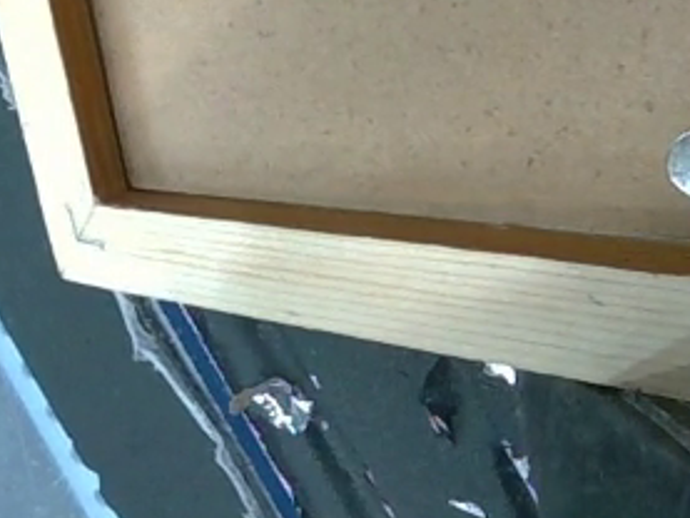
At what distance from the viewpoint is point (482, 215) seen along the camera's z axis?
0.144 m

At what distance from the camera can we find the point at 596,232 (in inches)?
5.35

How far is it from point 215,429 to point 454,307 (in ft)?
0.232

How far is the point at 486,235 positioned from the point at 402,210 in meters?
0.014

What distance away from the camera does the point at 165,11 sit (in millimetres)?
163

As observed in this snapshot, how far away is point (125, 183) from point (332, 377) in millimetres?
48

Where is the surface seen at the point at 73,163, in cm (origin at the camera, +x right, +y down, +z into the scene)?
(-4.6, -1.6, 17.9)

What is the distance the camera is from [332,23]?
0.146m

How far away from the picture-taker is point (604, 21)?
0.409ft

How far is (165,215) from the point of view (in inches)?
6.75

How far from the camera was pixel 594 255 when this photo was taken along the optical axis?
13.2 cm

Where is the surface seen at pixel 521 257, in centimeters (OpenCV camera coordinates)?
(2.1, 0.0, 13.6)

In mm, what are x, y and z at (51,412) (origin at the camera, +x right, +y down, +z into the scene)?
(-65, 34, 232)

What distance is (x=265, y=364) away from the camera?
0.188m

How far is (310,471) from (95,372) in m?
0.052

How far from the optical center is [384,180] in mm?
151
